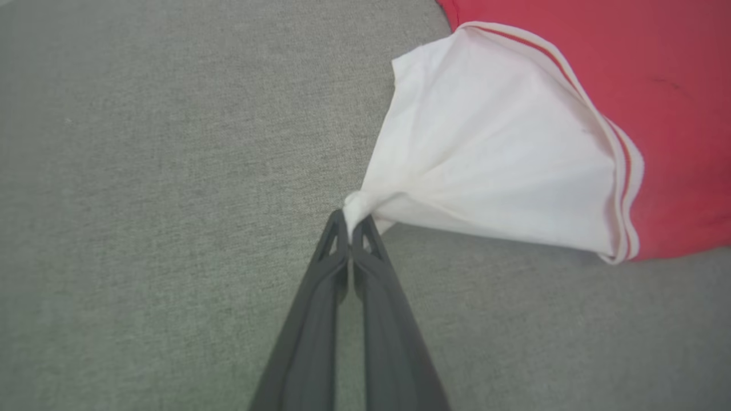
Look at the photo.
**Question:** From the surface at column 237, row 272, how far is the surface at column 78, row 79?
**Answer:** 190 millimetres.

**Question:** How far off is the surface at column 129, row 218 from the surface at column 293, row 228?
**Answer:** 83 millimetres.

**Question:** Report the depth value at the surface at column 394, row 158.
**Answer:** 133 millimetres.

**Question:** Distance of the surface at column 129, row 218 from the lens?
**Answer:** 135 millimetres.

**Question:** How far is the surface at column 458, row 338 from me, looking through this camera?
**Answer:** 120 millimetres.

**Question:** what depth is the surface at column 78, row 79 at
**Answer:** 181 millimetres.

